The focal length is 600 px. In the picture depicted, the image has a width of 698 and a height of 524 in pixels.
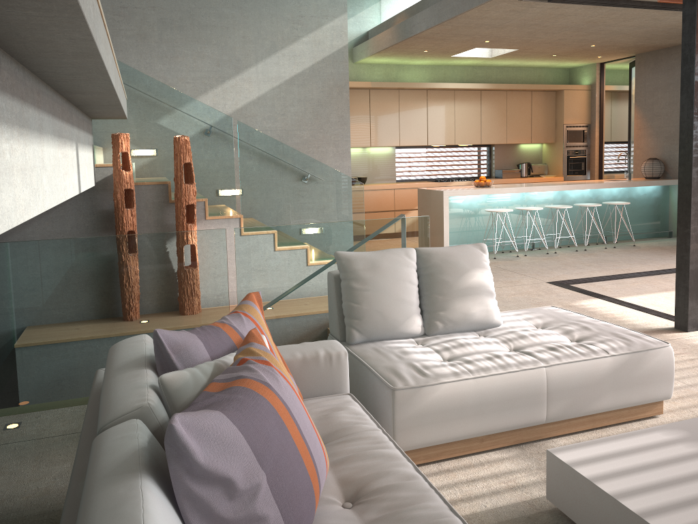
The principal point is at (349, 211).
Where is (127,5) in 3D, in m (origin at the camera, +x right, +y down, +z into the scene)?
(-2.42, -2.25, 6.58)

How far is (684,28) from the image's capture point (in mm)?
4459

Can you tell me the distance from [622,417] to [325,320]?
1.81 metres

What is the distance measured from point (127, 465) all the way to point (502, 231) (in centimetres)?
744

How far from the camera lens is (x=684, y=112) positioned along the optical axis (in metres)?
4.50

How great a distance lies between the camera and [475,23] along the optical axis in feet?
23.9

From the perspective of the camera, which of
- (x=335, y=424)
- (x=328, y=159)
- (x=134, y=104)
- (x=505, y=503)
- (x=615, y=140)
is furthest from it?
(x=615, y=140)

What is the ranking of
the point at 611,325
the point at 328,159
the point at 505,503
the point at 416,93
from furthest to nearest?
the point at 416,93, the point at 328,159, the point at 611,325, the point at 505,503

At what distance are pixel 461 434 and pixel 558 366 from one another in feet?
1.91

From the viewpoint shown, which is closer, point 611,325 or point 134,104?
point 611,325

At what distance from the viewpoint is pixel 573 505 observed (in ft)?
7.24

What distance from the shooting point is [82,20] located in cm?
156

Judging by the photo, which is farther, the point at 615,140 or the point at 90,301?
the point at 615,140

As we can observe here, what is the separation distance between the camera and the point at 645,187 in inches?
366

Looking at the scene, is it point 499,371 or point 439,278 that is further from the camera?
point 439,278

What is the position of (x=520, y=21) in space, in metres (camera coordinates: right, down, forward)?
(2.06, -2.28, 7.25)

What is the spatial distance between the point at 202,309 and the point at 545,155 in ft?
30.3

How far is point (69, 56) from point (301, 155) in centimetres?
392

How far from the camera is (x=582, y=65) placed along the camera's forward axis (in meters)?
11.3

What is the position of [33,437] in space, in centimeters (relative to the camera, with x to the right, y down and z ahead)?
(-163, 117, 311)

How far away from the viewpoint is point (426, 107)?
10296mm

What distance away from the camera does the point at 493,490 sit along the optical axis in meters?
2.52

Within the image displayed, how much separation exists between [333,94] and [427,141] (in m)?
3.33
